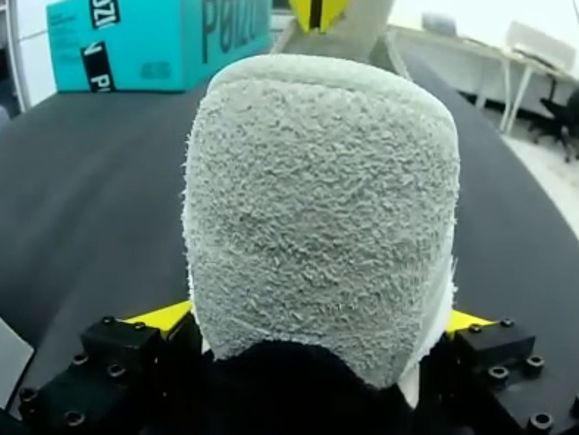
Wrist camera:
[request] I'd like the distance from the camera to pixel 252,149.
[reply] 6 cm.
[request] Is pixel 228,102 in excess of 4 cm from the lens? True or false?
[reply] True.
[request] If I'm looking through this camera, how far away is pixel 205,306?
[reply] 8 cm.
[request] Give me the direct distance from pixel 252,149 to pixel 228,102.
[reply] 1 cm.
[request] Pixel 205,306 to pixel 513,130, how far?
[reply] 336 cm.
[request] Which is closer to where the photo was taken from, pixel 404,302 or pixel 532,37?
[reply] Pixel 404,302.
[request] What's the distance from my viewpoint to pixel 149,62?
[reply] 34 cm.
